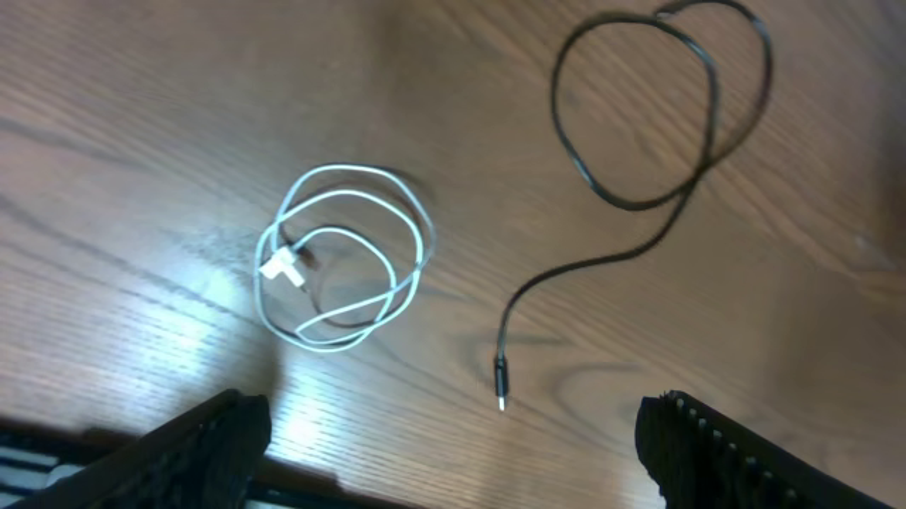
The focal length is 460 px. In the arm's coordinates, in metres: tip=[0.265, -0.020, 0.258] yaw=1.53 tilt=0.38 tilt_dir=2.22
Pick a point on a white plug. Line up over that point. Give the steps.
White plug: at (278, 266)
Going straight down, the gripper lands at: (351, 224)
Gap right in the image: about -0.054 m
Gap up in the image: about -0.028 m
Image right, in the arm's axes = (cos(yaw), sin(yaw)) = (cos(1.53), sin(1.53)) = (0.041, 0.999)
Image up, in the arm's axes = (-sin(yaw), cos(yaw)) = (-0.999, 0.041)
Move = gap right * image right + gap up * image up = -0.054 * (0.041, 0.999) + (-0.028) * (-0.999, 0.041) = (0.026, -0.055) m
New position = tip + move = (0.265, -0.020) + (0.026, -0.055) = (0.291, -0.075) m
Distance to move = sqrt(0.026^2 + (-0.055)^2) = 0.061 m
Lined up to begin with (within 0.02 m)? 0.061 >= 0.02, so no
